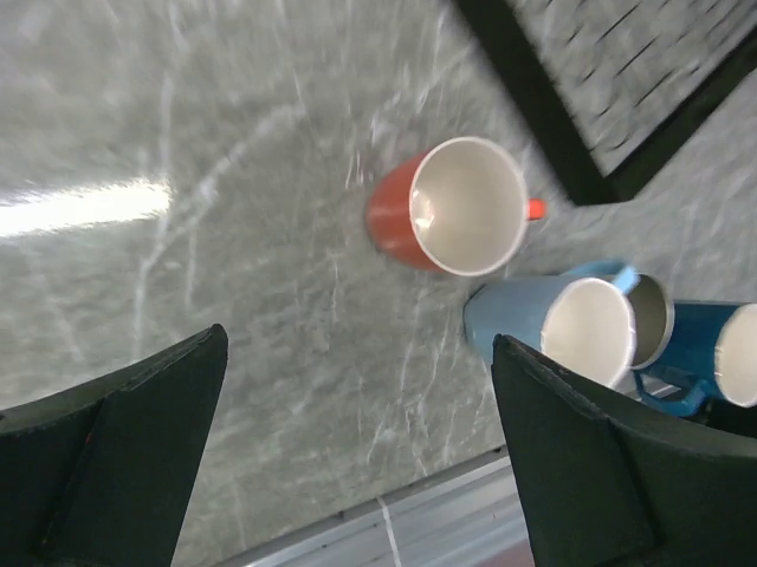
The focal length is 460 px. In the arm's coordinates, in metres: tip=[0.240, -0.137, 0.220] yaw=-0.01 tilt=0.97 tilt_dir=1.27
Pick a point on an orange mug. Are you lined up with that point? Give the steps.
Orange mug: at (453, 209)
Going straight down, the gripper lands at: (261, 318)
Offset right in the image ≈ 0.135 m
Offset up in the image ≈ 0.084 m
Image right, in the arm's axes = (cos(yaw), sin(yaw)) = (cos(-0.01), sin(-0.01)) = (1.000, -0.010)
Image up, in the arm's axes = (-sin(yaw), cos(yaw)) = (0.010, 1.000)
Move = offset right · image right + offset up · image up = 0.135 · (1.000, -0.010) + 0.084 · (0.010, 1.000) = (0.136, 0.083) m
Target = tip + move = (0.240, -0.137) + (0.136, 0.083) = (0.376, -0.054) m
Length of the move = √(0.136² + 0.083²) = 0.159 m
Lined up (within 0.02 m)? 0.159 ≥ 0.02, so no
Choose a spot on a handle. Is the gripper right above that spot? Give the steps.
Handle: at (623, 274)
Going straight down, the gripper lands at: (261, 318)
Offset right in the image ≈ 0.236 m
Offset up in the image ≈ 0.035 m
Image right, in the arm's axes = (cos(yaw), sin(yaw)) = (cos(-0.01), sin(-0.01)) = (1.000, -0.010)
Image up, in the arm's axes = (-sin(yaw), cos(yaw)) = (0.010, 1.000)
Move = offset right · image right + offset up · image up = 0.236 · (1.000, -0.010) + 0.035 · (0.010, 1.000) = (0.236, 0.033) m
Target = tip + move = (0.240, -0.137) + (0.236, 0.033) = (0.476, -0.104) m
Length of the move = √(0.236² + 0.033²) = 0.238 m
Lined up (within 0.02 m)? 0.238 ≥ 0.02, so no
